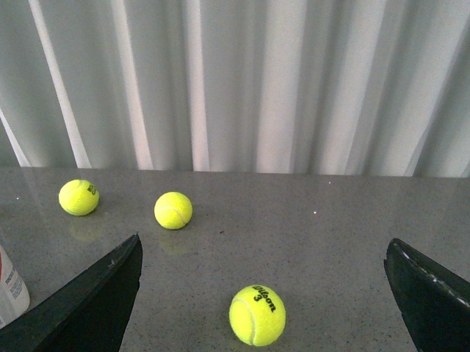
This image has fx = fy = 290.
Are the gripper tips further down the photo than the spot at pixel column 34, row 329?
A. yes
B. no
B

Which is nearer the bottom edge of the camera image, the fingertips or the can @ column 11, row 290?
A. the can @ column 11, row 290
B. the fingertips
A

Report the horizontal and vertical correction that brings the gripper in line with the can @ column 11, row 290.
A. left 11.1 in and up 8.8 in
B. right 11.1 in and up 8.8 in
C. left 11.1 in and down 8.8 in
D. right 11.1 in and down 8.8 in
C

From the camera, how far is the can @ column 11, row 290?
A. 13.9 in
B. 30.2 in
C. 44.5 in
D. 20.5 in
A

